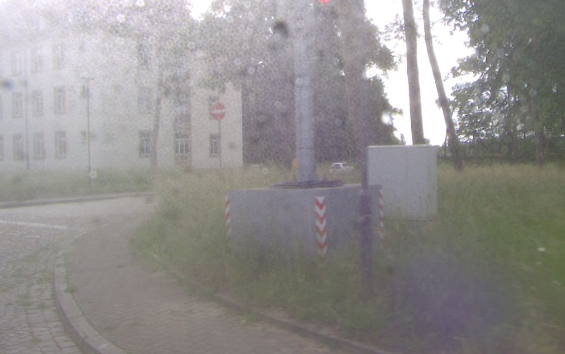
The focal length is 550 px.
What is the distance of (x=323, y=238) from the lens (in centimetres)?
584

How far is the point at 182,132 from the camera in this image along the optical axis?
5089cm

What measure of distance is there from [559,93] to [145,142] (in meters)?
37.0

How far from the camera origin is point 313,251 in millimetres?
5891

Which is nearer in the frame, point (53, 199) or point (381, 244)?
point (381, 244)

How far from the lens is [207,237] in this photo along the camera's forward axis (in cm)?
650

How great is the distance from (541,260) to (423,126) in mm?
12931

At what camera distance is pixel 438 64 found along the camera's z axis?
103ft

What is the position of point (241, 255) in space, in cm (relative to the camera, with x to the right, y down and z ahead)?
(-45, 85, 634)

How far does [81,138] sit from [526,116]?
36.2 m

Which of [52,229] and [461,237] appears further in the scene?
[52,229]

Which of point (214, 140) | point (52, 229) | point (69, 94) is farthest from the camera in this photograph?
point (214, 140)

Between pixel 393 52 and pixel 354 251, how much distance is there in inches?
218

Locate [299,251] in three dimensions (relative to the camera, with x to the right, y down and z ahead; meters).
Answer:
(0.19, 0.74, 5.70)

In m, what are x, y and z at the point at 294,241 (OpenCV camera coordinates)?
(0.14, 0.66, 5.91)

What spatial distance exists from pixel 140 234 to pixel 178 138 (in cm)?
4088

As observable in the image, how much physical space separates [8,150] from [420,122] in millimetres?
45011

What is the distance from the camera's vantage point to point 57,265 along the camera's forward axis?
876cm

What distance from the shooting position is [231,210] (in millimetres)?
6621

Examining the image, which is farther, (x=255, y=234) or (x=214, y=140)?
(x=214, y=140)

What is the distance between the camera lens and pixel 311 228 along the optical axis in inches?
234

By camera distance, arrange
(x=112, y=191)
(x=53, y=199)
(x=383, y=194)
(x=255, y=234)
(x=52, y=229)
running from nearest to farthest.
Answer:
(x=255, y=234)
(x=383, y=194)
(x=52, y=229)
(x=53, y=199)
(x=112, y=191)

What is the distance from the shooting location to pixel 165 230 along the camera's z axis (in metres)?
9.64
